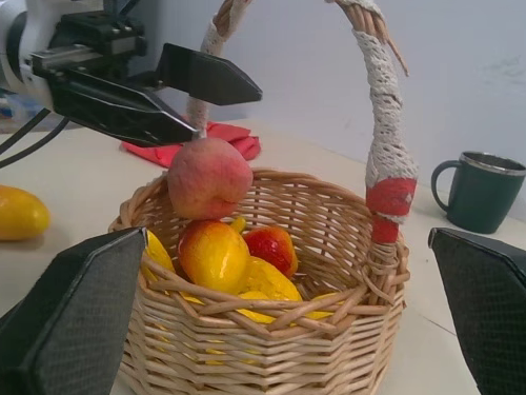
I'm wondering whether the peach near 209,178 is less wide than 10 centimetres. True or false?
True
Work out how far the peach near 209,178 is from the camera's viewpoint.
27.3 centimetres
